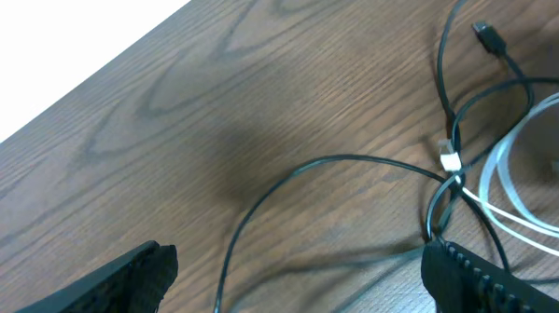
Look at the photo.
Q1. Does the black USB plug located at x=492, y=41 lie on the left-hand or right-hand side of the gripper?
A1. The answer is right.

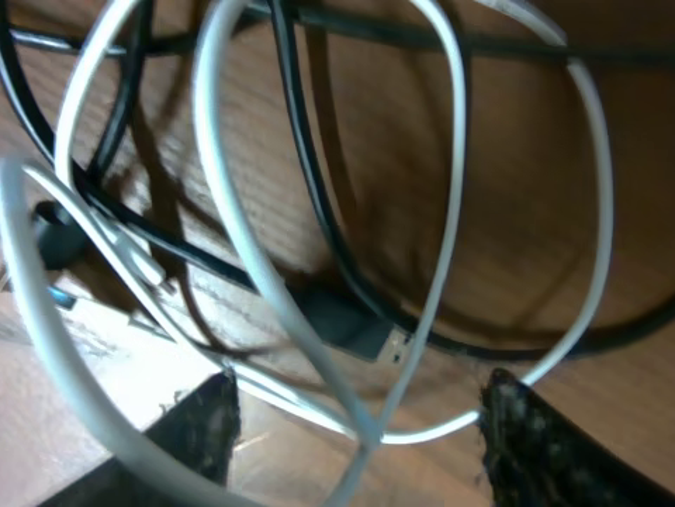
Q2. Does the black plug located at x=62, y=240 lie on the left-hand or right-hand side of the gripper?
A2. The answer is left.

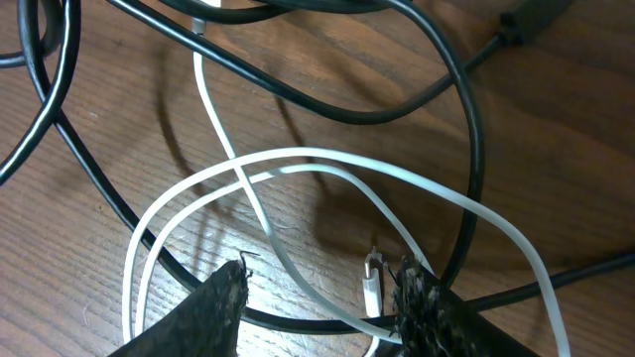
Q3. Does the black plug located at x=534, y=14 lie on the left-hand or right-hand side of the gripper?
A3. The answer is right.

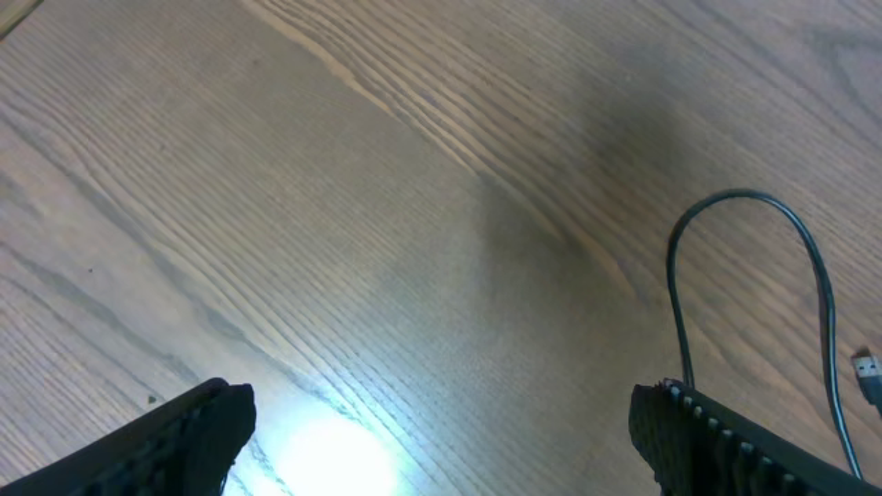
Q4. Does the pale glare located at x=338, y=462 lie on the left-hand or right-hand side of the gripper?
A4. The answer is left.

